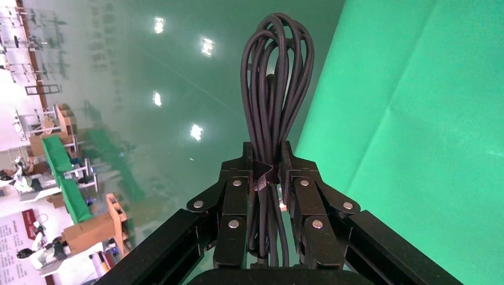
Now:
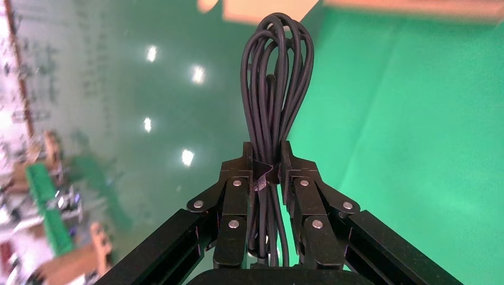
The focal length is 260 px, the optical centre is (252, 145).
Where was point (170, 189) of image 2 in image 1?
[181, 163]
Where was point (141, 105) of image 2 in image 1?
[151, 79]
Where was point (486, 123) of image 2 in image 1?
out of view
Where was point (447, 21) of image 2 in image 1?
out of view
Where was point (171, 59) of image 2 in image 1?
[181, 29]
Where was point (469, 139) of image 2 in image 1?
out of view
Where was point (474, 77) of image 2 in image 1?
out of view
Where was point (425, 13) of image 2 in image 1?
out of view
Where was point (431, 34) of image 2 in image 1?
out of view
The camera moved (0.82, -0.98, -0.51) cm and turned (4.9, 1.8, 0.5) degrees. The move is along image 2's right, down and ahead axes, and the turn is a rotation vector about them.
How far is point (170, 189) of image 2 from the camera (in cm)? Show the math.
Match in image 1: (181, 163)
Lens distortion: small
Without the rotation = (181, 163) rotated by (-4.9, -1.8, -0.5) degrees = (172, 186)
Disparity in y = 186 − 189 = -3 px, too small to triangulate
Depth ≈ 80.1 cm
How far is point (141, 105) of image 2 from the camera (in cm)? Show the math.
Match in image 1: (151, 79)
Lens distortion: small
Without the rotation = (151, 79) rotated by (-4.9, -1.8, -0.5) degrees = (143, 102)
Disparity in y = 102 − 105 = -3 px, too small to triangulate
Depth ≈ 81.9 cm
